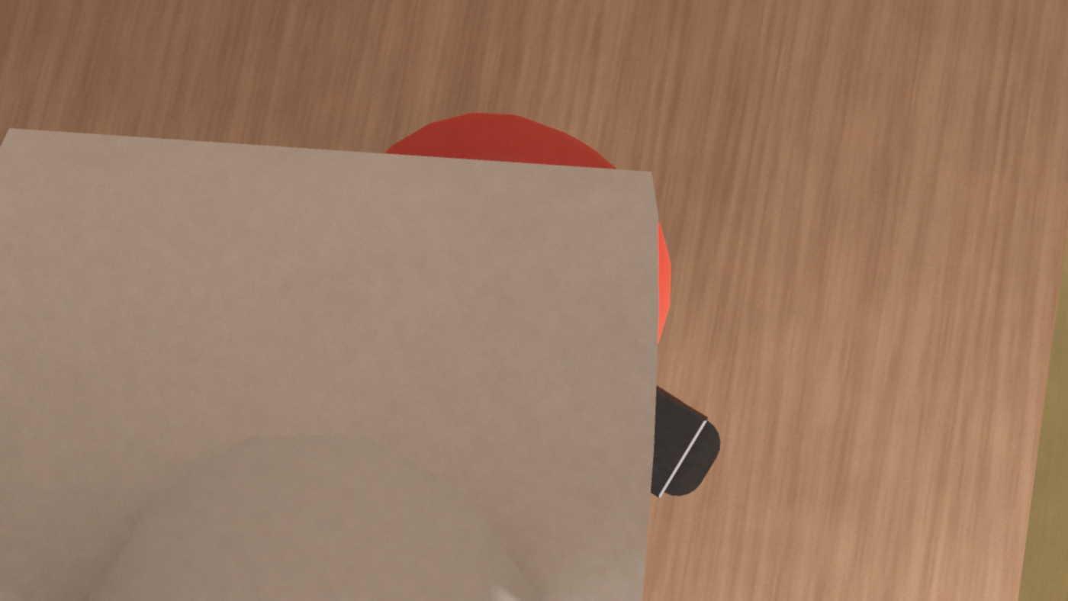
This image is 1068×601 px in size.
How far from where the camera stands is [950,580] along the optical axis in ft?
3.47

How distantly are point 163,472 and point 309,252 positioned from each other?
1.62 inches

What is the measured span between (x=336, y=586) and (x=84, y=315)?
0.198 feet

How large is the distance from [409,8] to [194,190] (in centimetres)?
62.9

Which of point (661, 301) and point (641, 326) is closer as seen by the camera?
point (641, 326)

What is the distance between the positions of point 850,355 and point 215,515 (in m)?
0.64

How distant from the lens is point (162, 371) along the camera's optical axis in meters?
0.47

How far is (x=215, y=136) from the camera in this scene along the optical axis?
109.5 cm

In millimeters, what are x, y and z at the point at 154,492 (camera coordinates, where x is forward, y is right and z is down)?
(472, -57, 29)

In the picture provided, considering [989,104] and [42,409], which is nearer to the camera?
[42,409]

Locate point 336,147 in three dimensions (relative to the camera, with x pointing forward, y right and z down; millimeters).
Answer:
(1096, -69, -53)

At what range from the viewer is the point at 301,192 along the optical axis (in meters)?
0.49

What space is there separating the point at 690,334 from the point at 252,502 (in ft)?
2.06

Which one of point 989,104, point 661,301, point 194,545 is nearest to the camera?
point 194,545

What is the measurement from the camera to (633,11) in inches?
44.05

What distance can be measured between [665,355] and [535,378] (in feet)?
1.98

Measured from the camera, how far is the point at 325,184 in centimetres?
49.7

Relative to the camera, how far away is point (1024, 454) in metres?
1.07

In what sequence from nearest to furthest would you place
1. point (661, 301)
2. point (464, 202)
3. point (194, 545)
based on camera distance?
point (194, 545) < point (464, 202) < point (661, 301)

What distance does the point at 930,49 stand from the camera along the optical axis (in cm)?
112.1

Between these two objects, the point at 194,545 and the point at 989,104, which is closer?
the point at 194,545

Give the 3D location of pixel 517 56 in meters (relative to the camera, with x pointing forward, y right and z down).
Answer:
(1.111, -0.006, -0.086)

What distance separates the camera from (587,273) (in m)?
0.48
